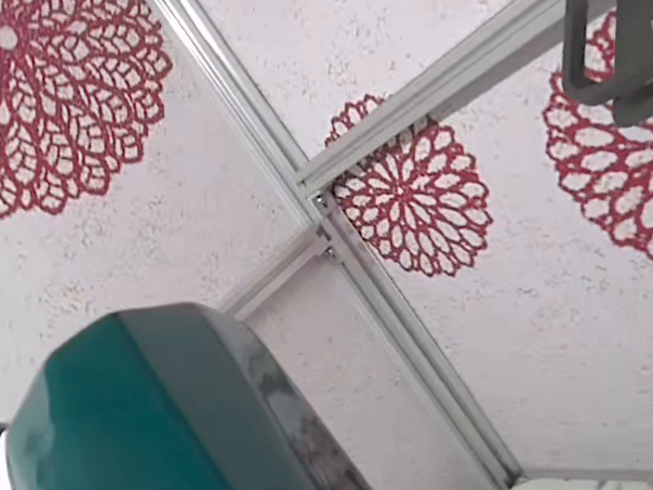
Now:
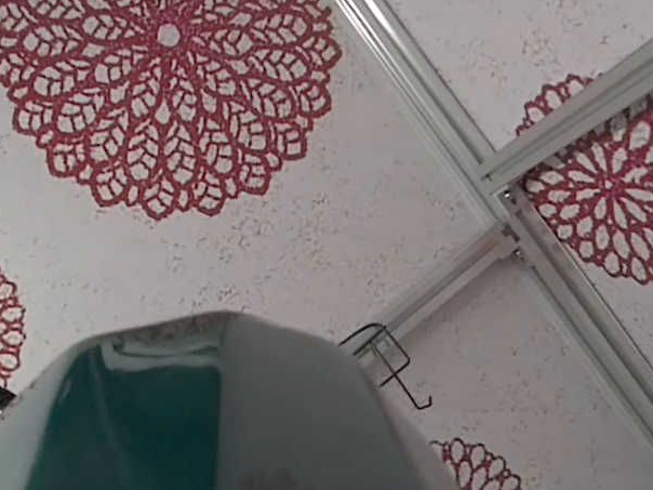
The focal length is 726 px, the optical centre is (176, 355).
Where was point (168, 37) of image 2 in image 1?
[5, 39]
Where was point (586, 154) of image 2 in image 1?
[382, 164]
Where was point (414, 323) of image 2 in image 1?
[245, 315]
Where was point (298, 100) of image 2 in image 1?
[134, 106]
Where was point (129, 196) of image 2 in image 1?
out of view
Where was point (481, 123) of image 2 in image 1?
[296, 135]
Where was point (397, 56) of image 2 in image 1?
[222, 71]
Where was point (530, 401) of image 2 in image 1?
[344, 382]
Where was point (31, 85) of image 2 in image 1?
out of view
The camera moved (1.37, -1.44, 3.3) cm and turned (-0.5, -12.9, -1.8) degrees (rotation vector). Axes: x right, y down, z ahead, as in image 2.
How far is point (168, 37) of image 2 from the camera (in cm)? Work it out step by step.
Same point in image 1: (5, 39)
Lens distortion: small, but non-square pixels can throw off triangulation
Estimated depth ≈ 79.0 cm
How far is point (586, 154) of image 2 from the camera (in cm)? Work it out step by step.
Same point in image 1: (382, 164)
Lens distortion: small, but non-square pixels can throw off triangulation
Estimated depth ≈ 67.5 cm
